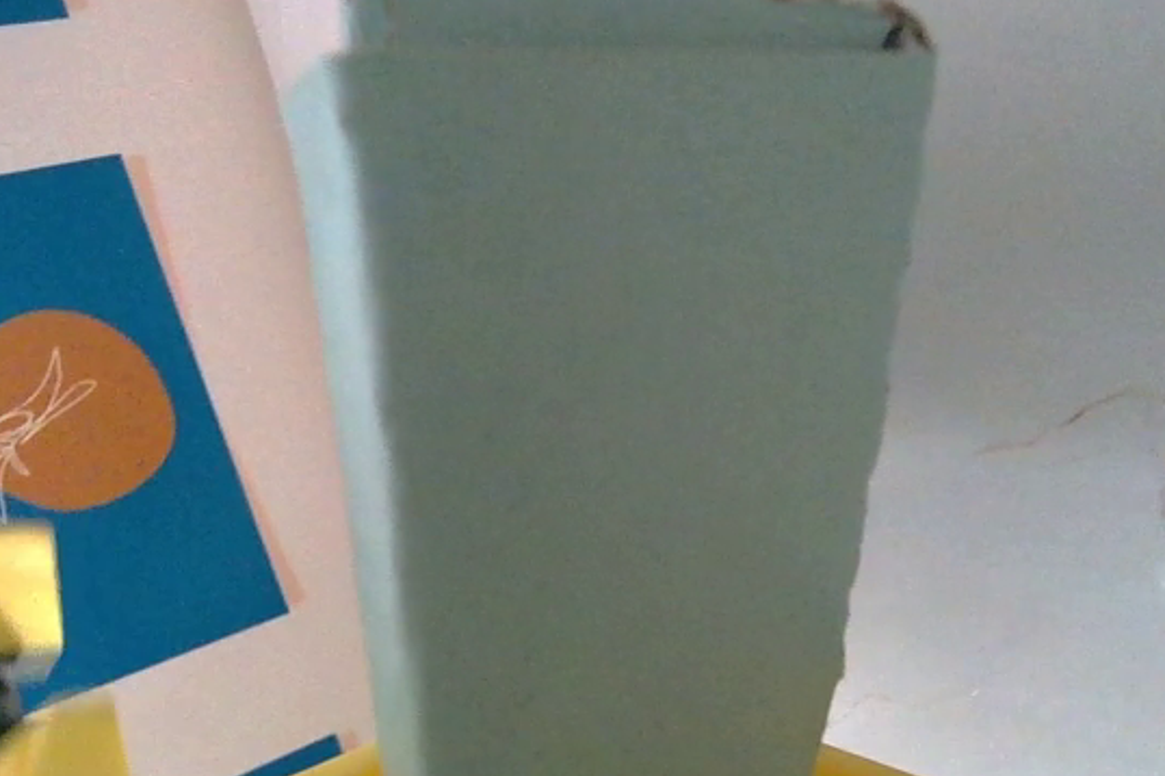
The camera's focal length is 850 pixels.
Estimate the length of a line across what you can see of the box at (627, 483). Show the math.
Physical span ≈ 3.7 cm
Edges: (343, 445), (865, 516)
Span in pixels = √((865 − 343)² + (516 − 445)²) = 527 px
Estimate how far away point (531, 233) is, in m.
0.048
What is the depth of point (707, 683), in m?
0.063
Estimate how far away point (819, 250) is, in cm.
5.4
